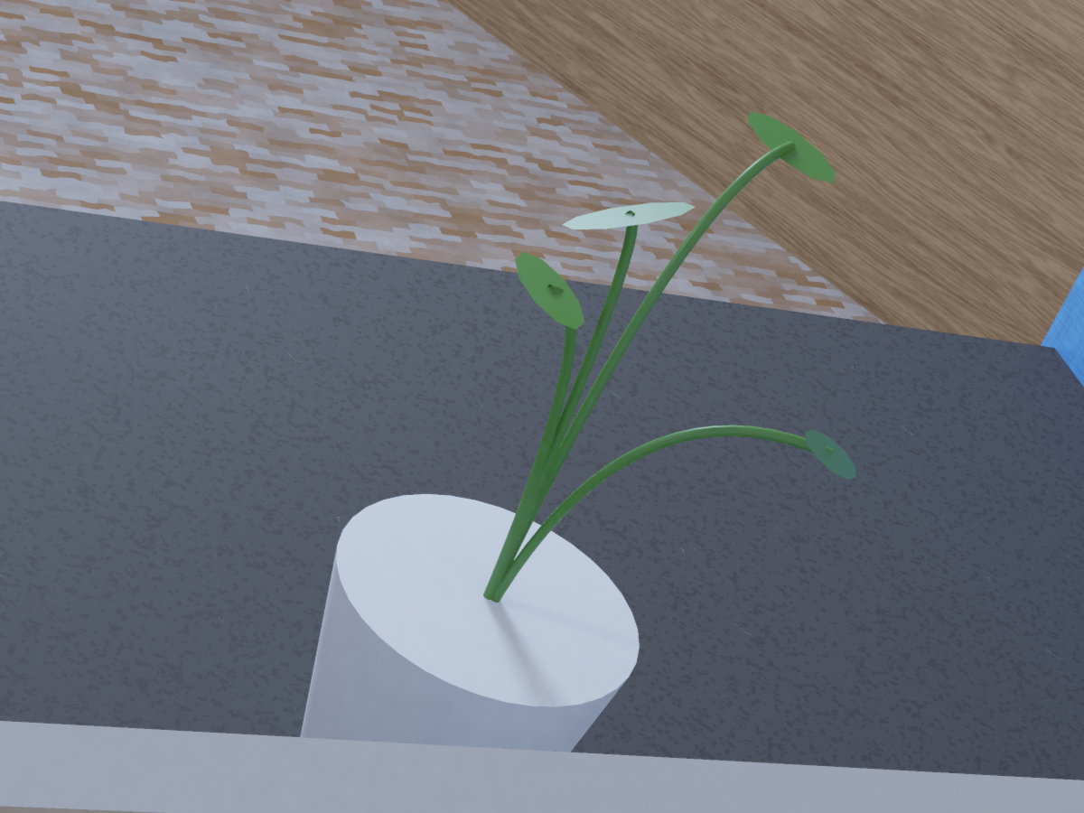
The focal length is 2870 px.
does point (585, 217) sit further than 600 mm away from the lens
Yes.
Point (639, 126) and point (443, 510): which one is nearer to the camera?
Point (443, 510) is nearer.
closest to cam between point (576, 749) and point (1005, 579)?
Point (576, 749).
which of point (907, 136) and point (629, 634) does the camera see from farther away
Point (907, 136) lies farther out.
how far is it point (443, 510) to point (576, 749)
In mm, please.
146 mm or so.
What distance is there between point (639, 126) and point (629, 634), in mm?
Best guess: 2638 mm.
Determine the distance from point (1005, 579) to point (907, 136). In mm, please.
Looks like 2066 mm.
